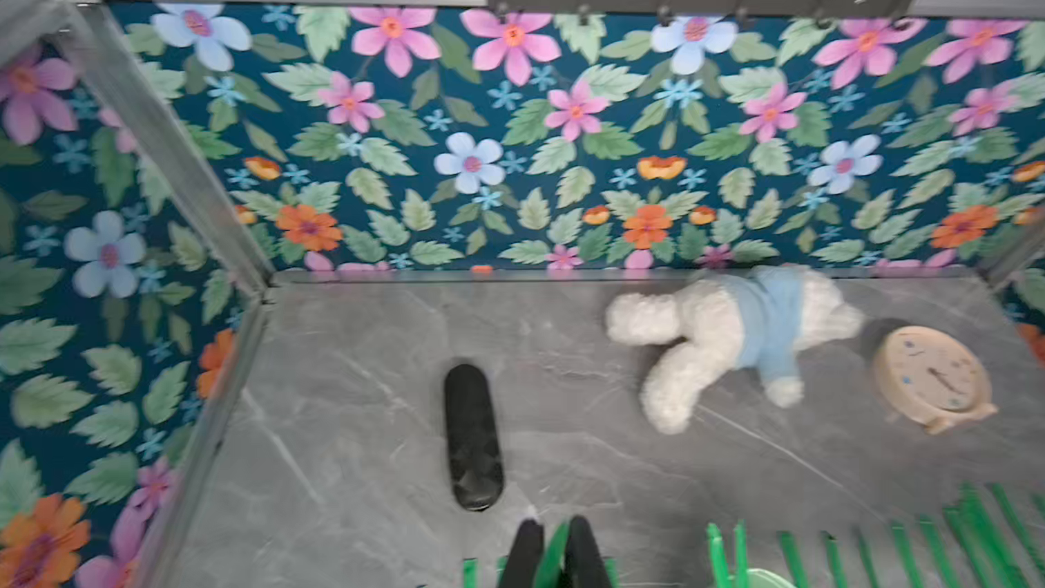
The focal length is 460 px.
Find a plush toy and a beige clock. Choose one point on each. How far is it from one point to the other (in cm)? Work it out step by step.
Plush toy: pixel (742, 320), depth ~ 56.0 cm
Beige clock: pixel (930, 374), depth ~ 60.9 cm
Gap in the image plane ~ 27.7 cm
Depth gap = 60.9 - 56.0 = 4.9 cm
Straight-line distance = sqrt(gap in the image plane**2 + depth gap**2) = sqrt(27.7**2 + 4.9**2) = 28.1 cm
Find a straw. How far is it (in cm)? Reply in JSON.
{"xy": [1041, 501], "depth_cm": 54.7}
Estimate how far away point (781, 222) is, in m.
0.690
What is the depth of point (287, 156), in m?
0.570
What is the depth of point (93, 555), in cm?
47.0
